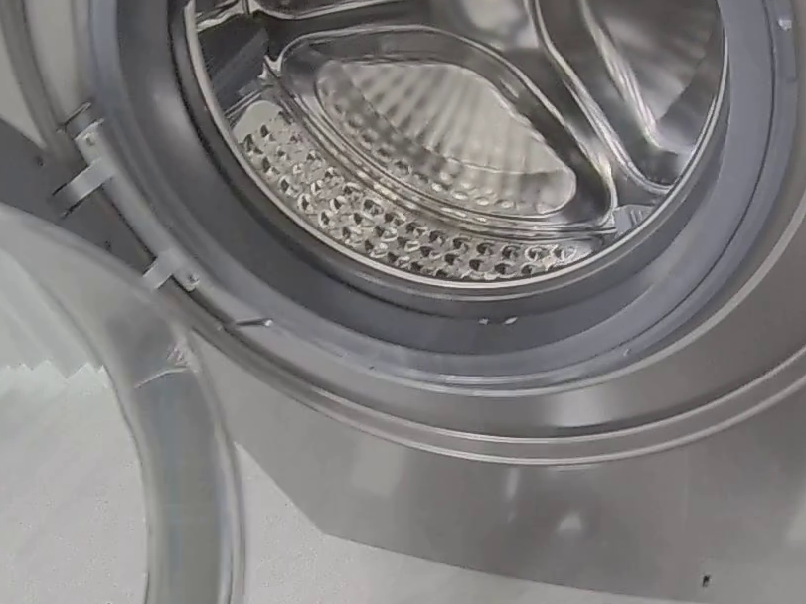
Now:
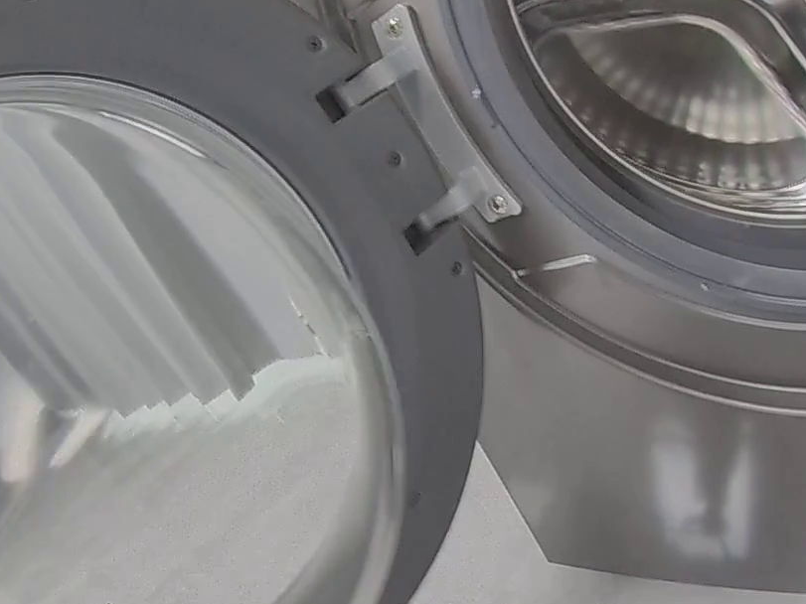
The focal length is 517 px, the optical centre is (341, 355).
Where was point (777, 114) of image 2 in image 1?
[535, 150]
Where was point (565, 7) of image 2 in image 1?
[329, 44]
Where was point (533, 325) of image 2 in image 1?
[243, 370]
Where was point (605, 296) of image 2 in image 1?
[291, 352]
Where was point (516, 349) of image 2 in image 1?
[240, 382]
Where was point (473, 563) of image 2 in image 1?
[275, 530]
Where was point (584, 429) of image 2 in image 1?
[307, 443]
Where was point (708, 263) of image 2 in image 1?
[356, 339]
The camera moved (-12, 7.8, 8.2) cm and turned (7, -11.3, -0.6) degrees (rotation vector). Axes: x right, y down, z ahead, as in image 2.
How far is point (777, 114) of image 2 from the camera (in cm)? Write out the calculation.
Match in image 1: (535, 150)
Lens distortion: too large to triangulate
Depth by eye ≈ 35.7 cm
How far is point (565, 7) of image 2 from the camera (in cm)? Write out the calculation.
Match in image 1: (329, 44)
Lens distortion: too large to triangulate
Depth by eye ≈ 41.6 cm
